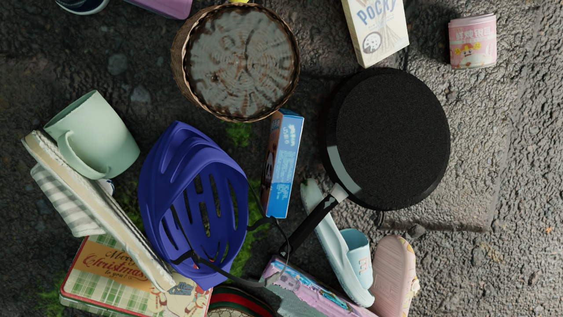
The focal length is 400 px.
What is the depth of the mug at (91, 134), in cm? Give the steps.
Opposite edges: (69, 104), (118, 175)
Real size across the view ≈ 11.5 cm
Size in the image = √((118 - 69)² + (175 - 104)²) = 86 px
Depth = focal length · real size / size in the image = 400 · 11.5 / 86 = 53.5 cm
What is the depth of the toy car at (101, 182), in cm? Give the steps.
Opposite edges: (62, 191), (114, 187)
Real size across the view ≈ 7.8 cm
Size in the image = √((114 - 62)² + (191 - 187)²) = 52 px
Depth = focal length · real size / size in the image = 400 · 7.8 / 52 = 60.0 cm
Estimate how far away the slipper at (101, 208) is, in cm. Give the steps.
Opposite edges: (38, 130), (159, 290)
Real size across the view ≈ 26.5 cm
Size in the image = √((159 - 38)² + (290 - 130)²) = 201 px
Depth = focal length · real size / size in the image = 400 · 26.5 / 201 = 52.7 cm
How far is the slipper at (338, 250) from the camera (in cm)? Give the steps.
Opposite edges: (308, 178), (369, 307)
Real size across the view ≈ 23.2 cm
Size in the image = √((369 - 308)² + (307 - 178)²) = 143 px
Depth = focal length · real size / size in the image = 400 · 23.2 / 143 = 64.9 cm
